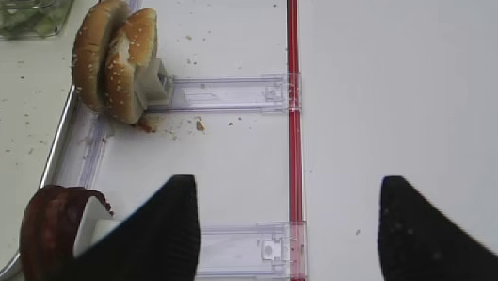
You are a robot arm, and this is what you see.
(1) The patties sit on which side of the fingers, left or right?
Solution: left
(2) Forward gap along the gripper's pointing direction between gripper tips and the patties?
Solution: 0.124 metres
